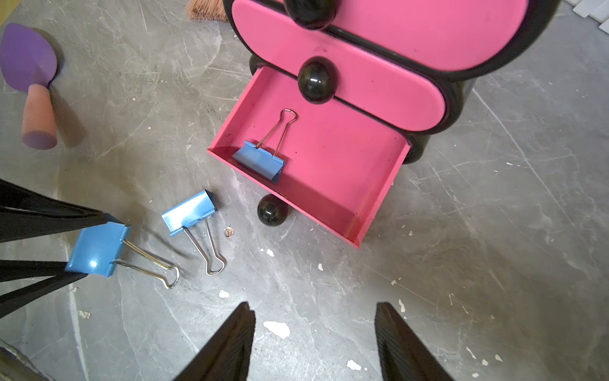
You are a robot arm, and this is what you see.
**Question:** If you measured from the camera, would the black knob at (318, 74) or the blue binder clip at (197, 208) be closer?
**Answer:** Looks like the black knob.

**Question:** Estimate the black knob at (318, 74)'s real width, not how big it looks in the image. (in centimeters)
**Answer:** I'd say 2.9 centimeters.

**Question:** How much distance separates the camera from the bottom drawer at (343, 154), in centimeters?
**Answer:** 23.6 centimeters, roughly.

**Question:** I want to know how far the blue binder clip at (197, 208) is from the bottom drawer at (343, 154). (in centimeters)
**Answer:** Looks like 16.5 centimeters.

